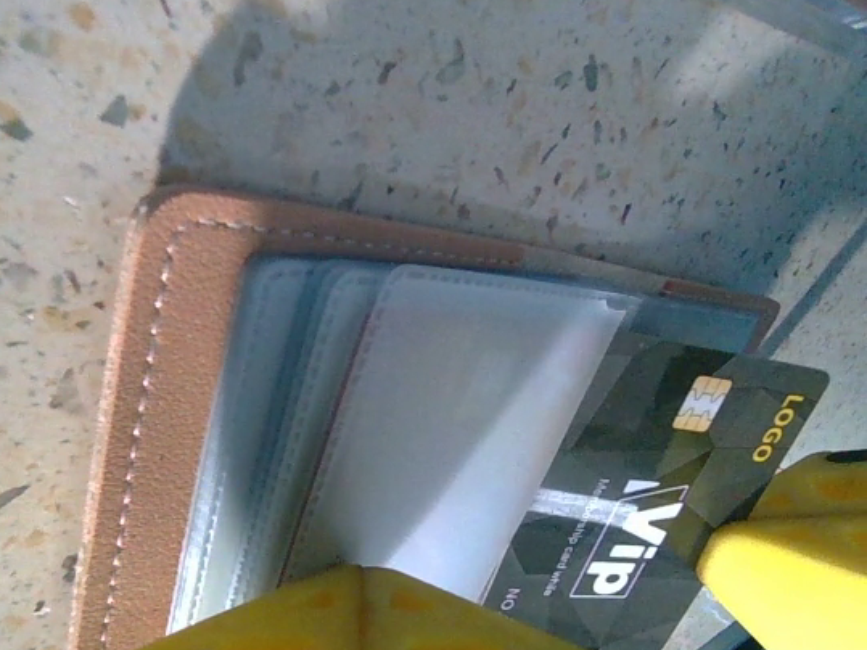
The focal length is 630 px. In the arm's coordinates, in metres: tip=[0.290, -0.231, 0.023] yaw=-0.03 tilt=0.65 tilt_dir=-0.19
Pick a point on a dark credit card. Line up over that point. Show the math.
Dark credit card: at (682, 431)
Going straight down, the gripper lands at: (310, 543)
Offset right in the picture ~ 0.067 m
Offset up in the picture ~ 0.007 m
Picture right, in the arm's axes = (cos(yaw), sin(yaw)) = (cos(-0.03), sin(-0.03)) = (1.000, -0.030)
Picture up, in the arm's axes = (-sin(yaw), cos(yaw)) = (0.030, 1.000)
Move = offset right * picture right + offset up * picture up = 0.067 * (1.000, -0.030) + 0.007 * (0.030, 1.000) = (0.067, 0.005) m
Goal = tip + move = (0.290, -0.231) + (0.067, 0.005) = (0.357, -0.226) m
Length of the move = sqrt(0.067**2 + 0.005**2) = 0.067 m
Lined up already (within 0.02 m)? 0.067 >= 0.02, so no
